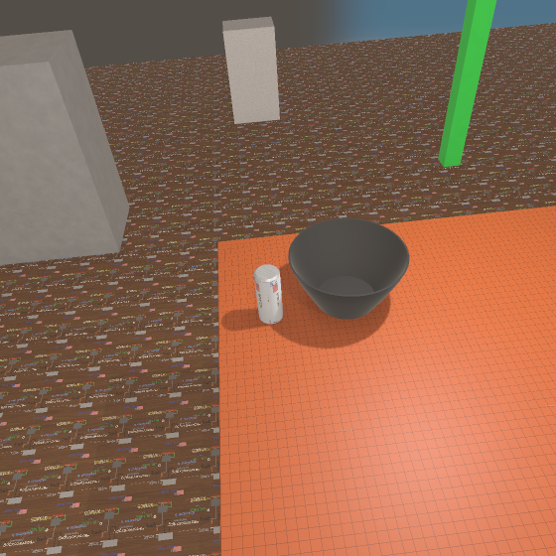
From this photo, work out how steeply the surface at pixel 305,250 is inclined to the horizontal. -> About 67 deg.
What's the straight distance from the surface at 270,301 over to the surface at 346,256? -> About 24.1cm.
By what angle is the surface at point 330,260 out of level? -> About 64 deg.
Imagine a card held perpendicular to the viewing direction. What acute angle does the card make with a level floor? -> About 47 deg.
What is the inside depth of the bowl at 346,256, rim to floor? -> About 12.6cm.
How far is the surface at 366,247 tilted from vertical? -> About 24 deg.
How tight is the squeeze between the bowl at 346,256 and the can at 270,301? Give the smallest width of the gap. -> About 2.5cm.
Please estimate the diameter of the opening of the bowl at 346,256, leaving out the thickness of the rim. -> About 24.4cm.
